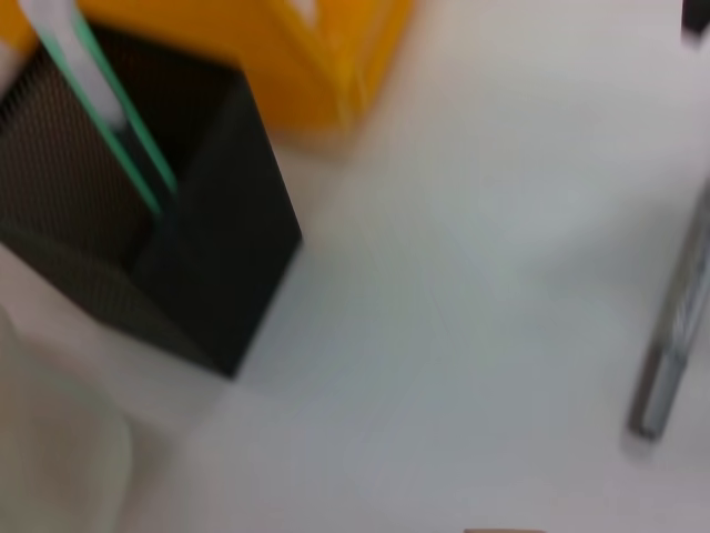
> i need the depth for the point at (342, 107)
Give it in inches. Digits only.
11.1
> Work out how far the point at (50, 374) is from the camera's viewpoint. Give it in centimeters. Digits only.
23.5
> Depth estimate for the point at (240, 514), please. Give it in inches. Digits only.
10.3
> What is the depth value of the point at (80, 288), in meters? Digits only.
0.236
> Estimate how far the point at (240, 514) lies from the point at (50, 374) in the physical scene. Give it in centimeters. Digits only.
8.8
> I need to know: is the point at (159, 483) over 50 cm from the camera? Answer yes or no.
No
